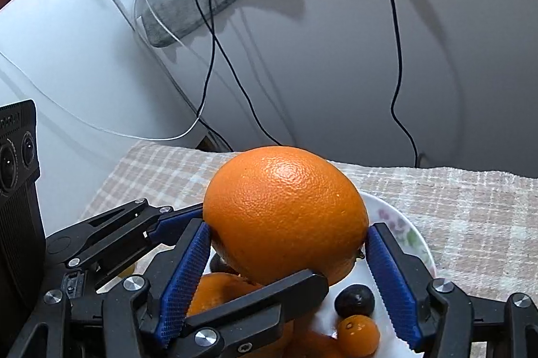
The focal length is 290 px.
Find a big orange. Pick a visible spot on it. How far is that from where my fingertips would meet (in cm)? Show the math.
Where the fingertips would meet: pixel (288, 232), depth ≈ 12.9 cm
Big orange: pixel (281, 212), depth ≈ 10.5 cm
Ahead = object depth − fingertip depth = 10.5 − 12.9 = -2.4 cm
Right of the fingertips ≈ -0.2 cm
Down from the fingertips ≈ -1.4 cm
Total distance = √(ahead² + right² + down²) = √((-2.4)² + (-0.2)² + (-1.4)²) = 2.8 cm
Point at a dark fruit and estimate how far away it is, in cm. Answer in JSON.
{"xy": [355, 300], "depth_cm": 15.6}
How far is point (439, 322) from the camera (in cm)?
6.0
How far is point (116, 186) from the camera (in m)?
0.447
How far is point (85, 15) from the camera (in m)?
0.421
